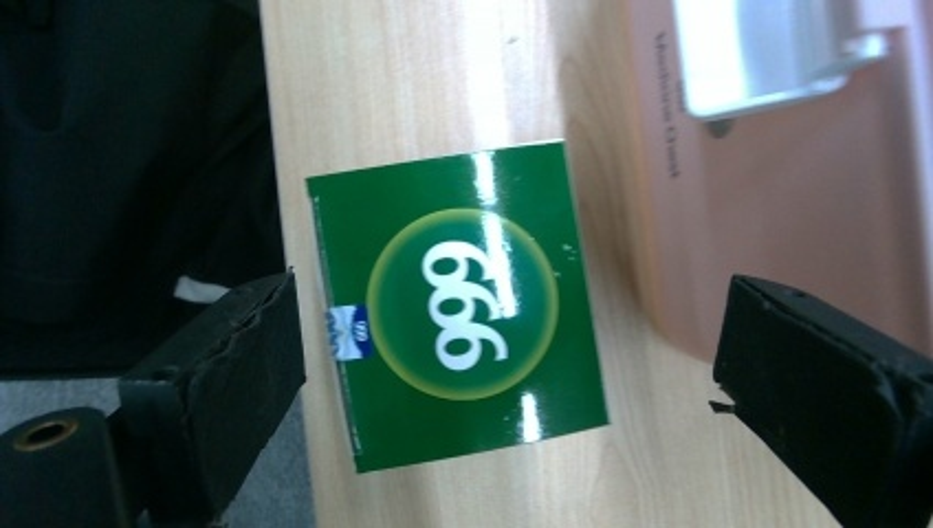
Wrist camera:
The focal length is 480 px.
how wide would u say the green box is 7.4cm
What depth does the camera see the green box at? 13.6cm
